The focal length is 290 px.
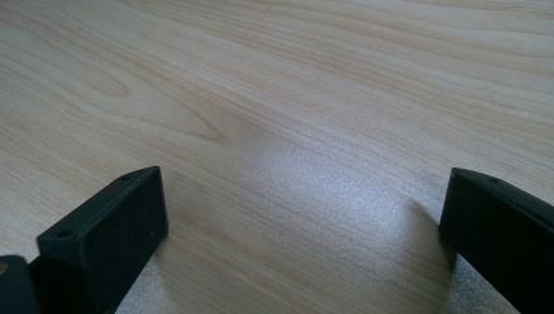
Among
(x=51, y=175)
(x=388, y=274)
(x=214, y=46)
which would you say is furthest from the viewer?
(x=214, y=46)

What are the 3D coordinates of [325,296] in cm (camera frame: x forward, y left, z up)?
(10.0, -1.8, -4.9)

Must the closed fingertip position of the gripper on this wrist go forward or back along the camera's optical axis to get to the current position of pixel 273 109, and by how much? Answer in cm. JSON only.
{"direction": "forward", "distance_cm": 2.4}

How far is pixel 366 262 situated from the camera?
0.343ft

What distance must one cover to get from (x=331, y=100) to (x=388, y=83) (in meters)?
0.031

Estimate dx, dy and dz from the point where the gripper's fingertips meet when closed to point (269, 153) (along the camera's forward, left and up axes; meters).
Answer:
(0.013, 0.012, 0.008)

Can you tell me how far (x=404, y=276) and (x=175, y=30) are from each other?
0.167 meters

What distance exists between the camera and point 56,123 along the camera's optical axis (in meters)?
0.139

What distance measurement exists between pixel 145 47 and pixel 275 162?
102 millimetres

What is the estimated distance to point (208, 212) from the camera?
0.115 m

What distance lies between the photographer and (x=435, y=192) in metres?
0.115

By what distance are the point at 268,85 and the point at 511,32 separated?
136 mm

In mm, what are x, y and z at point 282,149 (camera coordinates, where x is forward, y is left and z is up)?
(126, -3, 3)

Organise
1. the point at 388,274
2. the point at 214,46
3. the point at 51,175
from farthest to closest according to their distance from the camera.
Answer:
1. the point at 214,46
2. the point at 51,175
3. the point at 388,274

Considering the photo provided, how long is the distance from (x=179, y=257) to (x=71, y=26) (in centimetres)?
15.6

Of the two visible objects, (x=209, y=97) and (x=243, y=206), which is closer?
(x=243, y=206)

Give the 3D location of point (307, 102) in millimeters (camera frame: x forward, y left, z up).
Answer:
(137, -15, 26)

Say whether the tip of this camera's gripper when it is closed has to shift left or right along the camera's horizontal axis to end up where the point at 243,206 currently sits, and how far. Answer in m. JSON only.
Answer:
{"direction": "left", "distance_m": 0.022}

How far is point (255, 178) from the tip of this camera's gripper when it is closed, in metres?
0.020

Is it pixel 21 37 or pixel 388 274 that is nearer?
pixel 388 274

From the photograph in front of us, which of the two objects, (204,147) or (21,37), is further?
(21,37)

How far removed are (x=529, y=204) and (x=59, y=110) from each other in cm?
18.7

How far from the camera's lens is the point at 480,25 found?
0.157 metres

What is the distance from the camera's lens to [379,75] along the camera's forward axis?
143 mm

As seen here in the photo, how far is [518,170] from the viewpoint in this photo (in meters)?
0.118

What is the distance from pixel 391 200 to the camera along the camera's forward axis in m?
0.114

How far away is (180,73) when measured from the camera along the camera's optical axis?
14.8 cm
